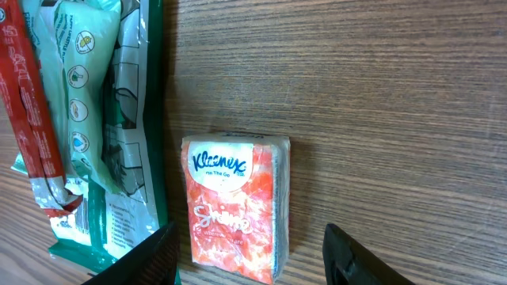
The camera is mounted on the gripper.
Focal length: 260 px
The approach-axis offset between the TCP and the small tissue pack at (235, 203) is 3.0 cm.
